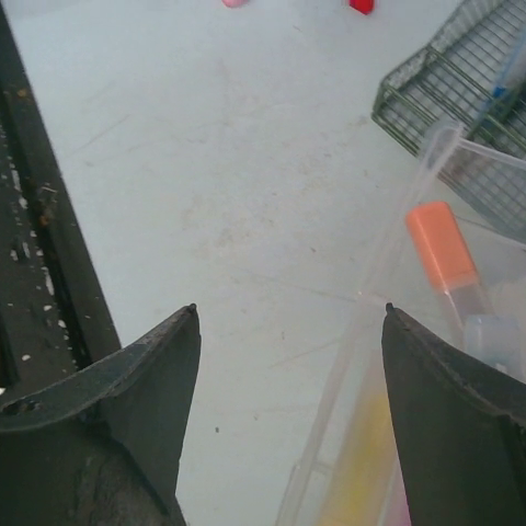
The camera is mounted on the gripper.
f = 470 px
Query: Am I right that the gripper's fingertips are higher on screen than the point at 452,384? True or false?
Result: True.
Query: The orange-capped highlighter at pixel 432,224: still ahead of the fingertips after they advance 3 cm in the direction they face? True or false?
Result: True.
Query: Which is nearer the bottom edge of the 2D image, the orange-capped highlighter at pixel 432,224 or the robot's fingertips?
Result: The robot's fingertips.
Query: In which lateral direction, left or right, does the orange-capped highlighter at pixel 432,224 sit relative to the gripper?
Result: right
